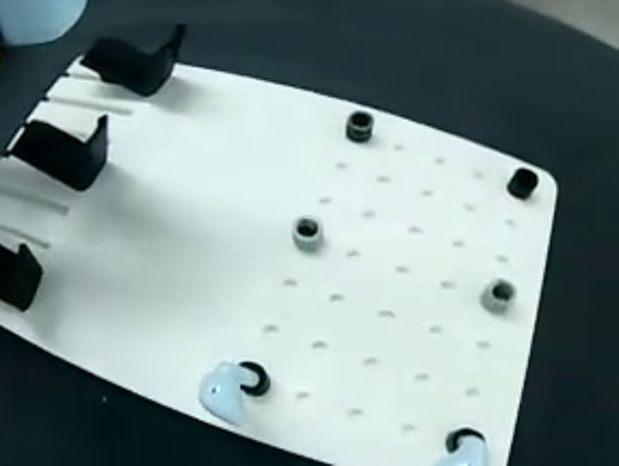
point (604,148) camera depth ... 22.7 cm
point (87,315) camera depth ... 17.8 cm
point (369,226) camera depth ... 19.0 cm
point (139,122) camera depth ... 22.6 cm
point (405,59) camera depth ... 25.7 cm
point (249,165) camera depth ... 20.8 cm
